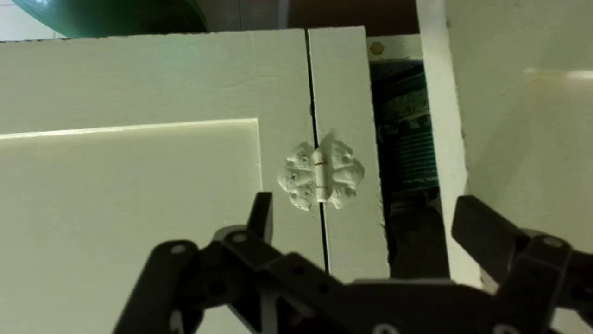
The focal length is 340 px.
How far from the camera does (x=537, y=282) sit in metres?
0.087

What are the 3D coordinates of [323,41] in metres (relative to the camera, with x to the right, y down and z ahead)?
(0.019, -0.099, 0.268)

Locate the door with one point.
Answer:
(523, 121)

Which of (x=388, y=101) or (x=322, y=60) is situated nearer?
(x=322, y=60)

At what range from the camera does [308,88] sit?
26.2 cm

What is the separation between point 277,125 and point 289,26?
0.199m

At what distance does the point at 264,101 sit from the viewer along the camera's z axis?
10.23 inches

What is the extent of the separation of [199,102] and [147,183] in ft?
0.238

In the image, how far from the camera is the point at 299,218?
0.252 meters

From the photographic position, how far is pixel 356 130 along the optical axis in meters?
0.259

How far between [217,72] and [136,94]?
0.063 meters

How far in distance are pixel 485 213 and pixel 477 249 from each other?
0.053 ft

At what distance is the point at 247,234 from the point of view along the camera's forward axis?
0.116 m

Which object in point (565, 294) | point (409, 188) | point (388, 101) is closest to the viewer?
point (565, 294)

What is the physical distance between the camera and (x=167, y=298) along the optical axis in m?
0.086

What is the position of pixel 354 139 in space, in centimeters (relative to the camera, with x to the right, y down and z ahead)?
(4.2, -2.2, 25.9)

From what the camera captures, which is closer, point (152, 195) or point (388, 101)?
point (152, 195)

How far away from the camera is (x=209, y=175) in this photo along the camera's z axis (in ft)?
0.842
